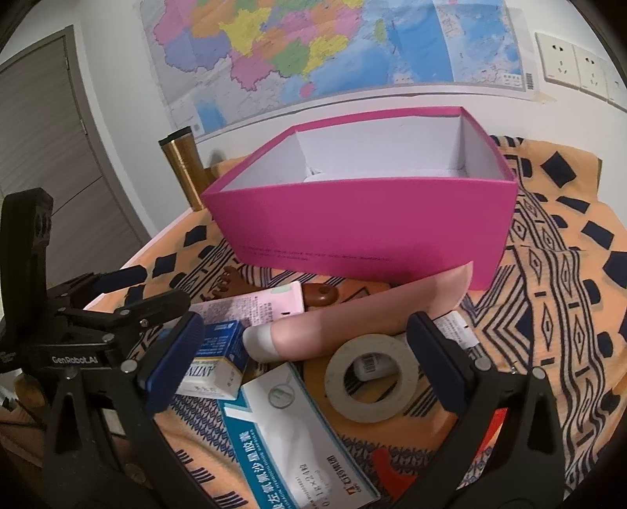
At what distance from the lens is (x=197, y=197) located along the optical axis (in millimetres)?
516

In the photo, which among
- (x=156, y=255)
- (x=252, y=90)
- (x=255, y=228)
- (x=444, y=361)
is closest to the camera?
(x=444, y=361)

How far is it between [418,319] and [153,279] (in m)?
0.384

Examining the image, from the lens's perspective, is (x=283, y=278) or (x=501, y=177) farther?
(x=283, y=278)

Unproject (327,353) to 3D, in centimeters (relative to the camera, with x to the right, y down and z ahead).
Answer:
(1.6, 7.4, 15.4)

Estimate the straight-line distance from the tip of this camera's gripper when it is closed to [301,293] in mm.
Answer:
80

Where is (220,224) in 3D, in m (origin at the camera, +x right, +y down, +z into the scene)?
(-0.095, -0.024, 0.264)

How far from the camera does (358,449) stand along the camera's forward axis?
106 mm

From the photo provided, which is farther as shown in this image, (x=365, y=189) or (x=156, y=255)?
(x=156, y=255)

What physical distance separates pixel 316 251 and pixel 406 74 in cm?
33.2

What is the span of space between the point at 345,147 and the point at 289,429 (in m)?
0.390

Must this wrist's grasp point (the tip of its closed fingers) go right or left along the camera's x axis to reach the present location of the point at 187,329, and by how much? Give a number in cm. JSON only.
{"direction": "left", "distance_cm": 4.9}

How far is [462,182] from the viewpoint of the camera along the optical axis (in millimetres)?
120

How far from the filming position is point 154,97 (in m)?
0.591

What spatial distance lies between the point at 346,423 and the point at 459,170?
367mm

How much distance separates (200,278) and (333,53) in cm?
42.8

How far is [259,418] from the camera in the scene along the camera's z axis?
12.6 centimetres

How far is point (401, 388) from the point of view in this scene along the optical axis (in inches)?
4.68

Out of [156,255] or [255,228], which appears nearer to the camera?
[255,228]

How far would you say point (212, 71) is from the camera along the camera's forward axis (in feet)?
1.469

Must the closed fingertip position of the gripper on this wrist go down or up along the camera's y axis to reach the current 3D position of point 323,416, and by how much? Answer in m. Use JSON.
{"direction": "down", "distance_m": 0.067}

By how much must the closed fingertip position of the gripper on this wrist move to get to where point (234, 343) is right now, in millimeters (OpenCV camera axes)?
(-51, 34, 31)

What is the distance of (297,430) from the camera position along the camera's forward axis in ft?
0.375

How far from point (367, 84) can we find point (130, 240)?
1426 mm

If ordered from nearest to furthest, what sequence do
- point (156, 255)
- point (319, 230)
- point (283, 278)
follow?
point (319, 230) < point (283, 278) < point (156, 255)

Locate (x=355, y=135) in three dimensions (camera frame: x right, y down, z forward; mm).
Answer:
(84, -178, 356)

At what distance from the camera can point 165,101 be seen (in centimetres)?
58.3
